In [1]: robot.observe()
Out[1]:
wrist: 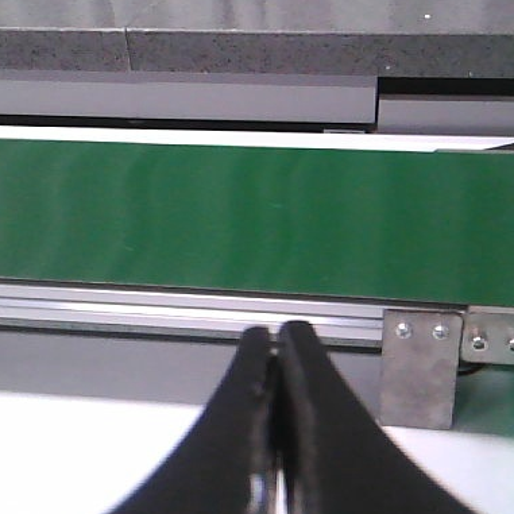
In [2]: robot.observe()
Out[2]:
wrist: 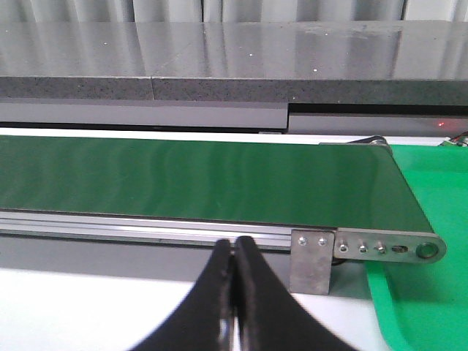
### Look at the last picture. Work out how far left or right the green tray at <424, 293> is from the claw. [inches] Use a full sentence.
The TCP must translate sideways to align with the green tray at <424, 293>, by 6.3 in to the right.

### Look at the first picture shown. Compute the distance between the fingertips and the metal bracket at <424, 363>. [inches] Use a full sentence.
Measured from the fingertips, the metal bracket at <424, 363> is 7.7 in away.

